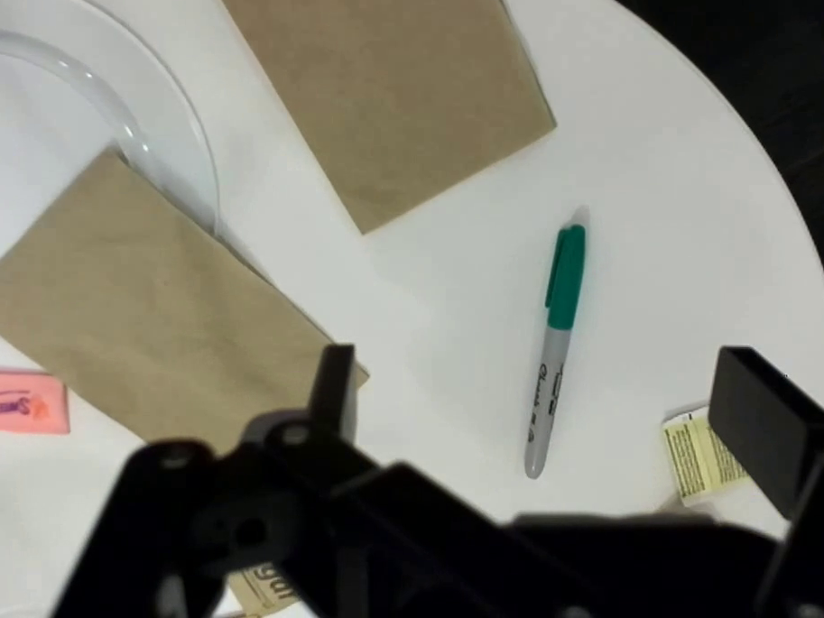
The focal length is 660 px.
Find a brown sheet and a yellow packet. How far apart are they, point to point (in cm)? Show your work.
Brown sheet: pixel (160, 303), depth ~ 31.0 cm
Yellow packet: pixel (695, 460), depth ~ 35.4 cm
Offset across the image ~ 28.2 cm
Depth offset = 35.4 - 31.0 = 4.4 cm
Distance = sqrt(offset across the image**2 + depth offset**2) = sqrt(28.2**2 + 4.4**2) = 28.5 cm
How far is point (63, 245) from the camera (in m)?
0.299
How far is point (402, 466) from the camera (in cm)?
10.0
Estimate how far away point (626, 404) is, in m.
0.345
